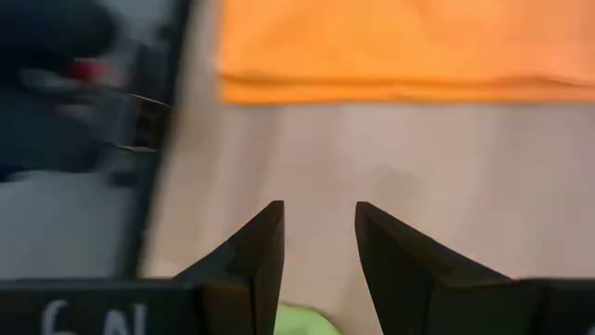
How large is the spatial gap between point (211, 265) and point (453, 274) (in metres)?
0.049

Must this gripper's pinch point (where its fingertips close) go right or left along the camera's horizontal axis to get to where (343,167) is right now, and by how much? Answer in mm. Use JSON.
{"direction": "right", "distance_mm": 29}

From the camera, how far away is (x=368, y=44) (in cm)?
25.4

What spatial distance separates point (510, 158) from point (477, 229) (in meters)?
0.066

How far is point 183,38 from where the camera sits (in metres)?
0.275

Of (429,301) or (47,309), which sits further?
(429,301)

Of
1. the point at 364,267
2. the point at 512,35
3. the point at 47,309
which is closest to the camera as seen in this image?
the point at 47,309

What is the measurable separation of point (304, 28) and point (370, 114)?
0.309ft

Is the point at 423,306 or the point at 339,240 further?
the point at 339,240

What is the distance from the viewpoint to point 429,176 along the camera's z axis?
0.851 ft

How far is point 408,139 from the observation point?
259 mm

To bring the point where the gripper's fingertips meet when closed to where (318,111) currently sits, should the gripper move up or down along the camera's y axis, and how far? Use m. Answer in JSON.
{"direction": "up", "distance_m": 0.069}

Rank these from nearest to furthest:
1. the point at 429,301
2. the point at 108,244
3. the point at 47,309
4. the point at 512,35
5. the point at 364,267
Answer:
the point at 47,309, the point at 429,301, the point at 364,267, the point at 512,35, the point at 108,244

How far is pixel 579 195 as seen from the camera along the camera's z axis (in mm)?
248

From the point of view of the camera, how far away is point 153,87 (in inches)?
10.41

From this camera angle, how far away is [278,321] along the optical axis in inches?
10.94

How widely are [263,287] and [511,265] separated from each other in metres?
0.274

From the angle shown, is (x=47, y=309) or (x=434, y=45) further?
(x=434, y=45)

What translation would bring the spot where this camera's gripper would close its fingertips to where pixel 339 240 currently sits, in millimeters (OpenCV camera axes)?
(27, 47, 163)

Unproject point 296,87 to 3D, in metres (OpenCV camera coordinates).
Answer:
(-0.002, -0.071, 0.265)

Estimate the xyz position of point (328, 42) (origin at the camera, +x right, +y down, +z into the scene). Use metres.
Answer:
(0.026, -0.108, 0.258)

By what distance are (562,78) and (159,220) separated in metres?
0.373

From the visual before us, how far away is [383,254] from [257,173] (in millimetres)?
203

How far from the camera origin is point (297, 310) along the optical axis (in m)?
0.279

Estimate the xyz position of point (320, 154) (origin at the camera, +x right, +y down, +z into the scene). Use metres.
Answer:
(0.019, -0.012, 0.269)

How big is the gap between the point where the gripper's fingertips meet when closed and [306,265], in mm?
182

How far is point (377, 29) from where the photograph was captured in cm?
25.3
